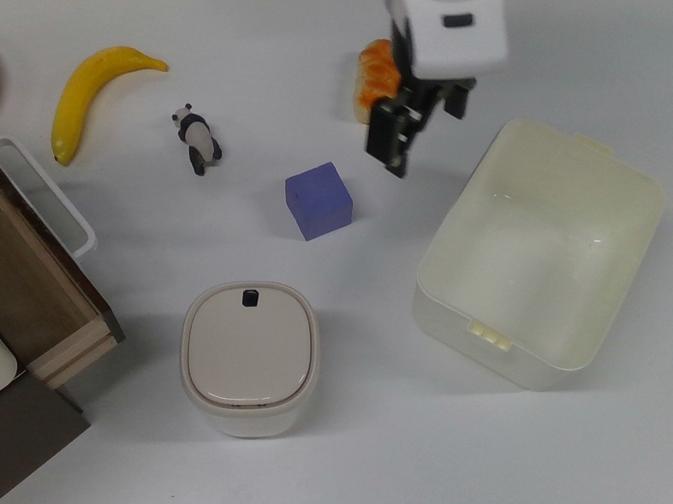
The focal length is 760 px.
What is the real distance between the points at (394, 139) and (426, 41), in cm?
12.7
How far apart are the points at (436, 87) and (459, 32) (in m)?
0.117
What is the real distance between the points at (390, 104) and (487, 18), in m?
0.117
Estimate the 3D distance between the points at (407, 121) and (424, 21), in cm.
13.8
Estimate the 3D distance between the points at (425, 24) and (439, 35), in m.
0.012
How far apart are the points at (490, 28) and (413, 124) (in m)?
0.142
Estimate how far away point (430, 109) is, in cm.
64.0
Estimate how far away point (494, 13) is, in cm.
51.8
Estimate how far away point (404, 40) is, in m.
0.582
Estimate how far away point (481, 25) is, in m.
0.514
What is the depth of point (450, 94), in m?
0.716
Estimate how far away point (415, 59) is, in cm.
51.9
